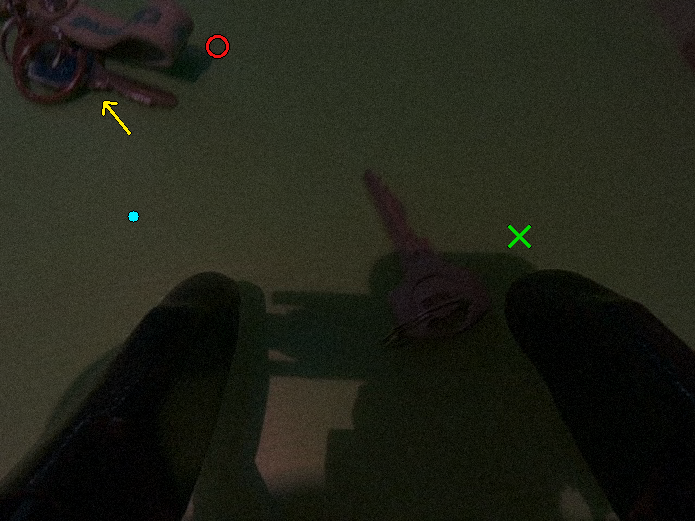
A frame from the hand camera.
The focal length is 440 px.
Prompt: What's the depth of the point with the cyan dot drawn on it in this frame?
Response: 0.120 meters.

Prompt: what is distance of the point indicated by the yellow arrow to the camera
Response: 0.132 meters.

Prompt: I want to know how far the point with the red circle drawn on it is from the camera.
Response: 0.141 meters.

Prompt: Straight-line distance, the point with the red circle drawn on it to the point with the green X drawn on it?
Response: 0.111 meters.

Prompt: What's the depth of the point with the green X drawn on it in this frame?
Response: 0.123 meters.

